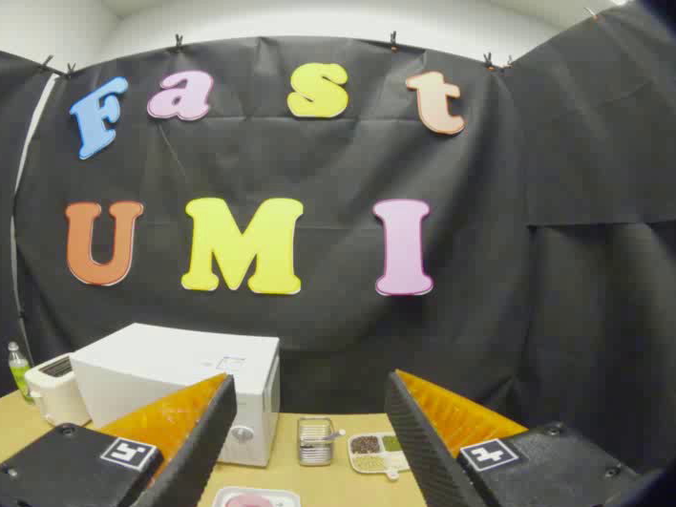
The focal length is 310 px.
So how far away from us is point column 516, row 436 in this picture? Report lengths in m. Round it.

Roughly 0.07 m.

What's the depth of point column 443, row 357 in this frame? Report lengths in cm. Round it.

Roughly 81 cm from the viewpoint.

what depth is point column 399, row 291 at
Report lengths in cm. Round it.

Around 82 cm.

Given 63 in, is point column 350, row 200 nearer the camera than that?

yep

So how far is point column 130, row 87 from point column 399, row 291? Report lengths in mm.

Looks like 1167 mm.

